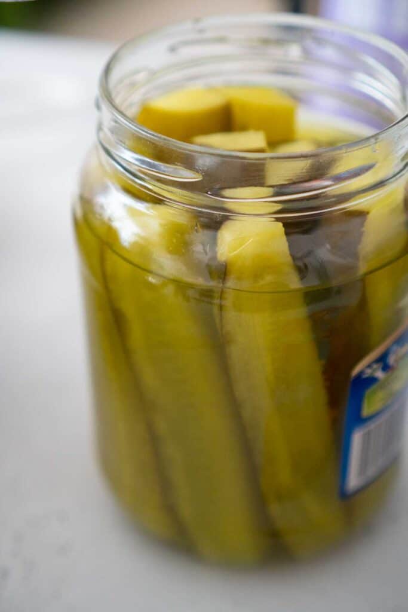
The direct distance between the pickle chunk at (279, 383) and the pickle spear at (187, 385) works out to 2.5cm.
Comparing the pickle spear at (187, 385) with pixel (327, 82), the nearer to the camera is the pickle spear at (187, 385).
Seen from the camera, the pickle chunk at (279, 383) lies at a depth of 32.3cm.
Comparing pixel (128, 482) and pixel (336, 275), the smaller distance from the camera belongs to pixel (336, 275).
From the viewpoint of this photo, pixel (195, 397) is 32.7cm away.
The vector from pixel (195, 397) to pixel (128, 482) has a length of 5.3cm.
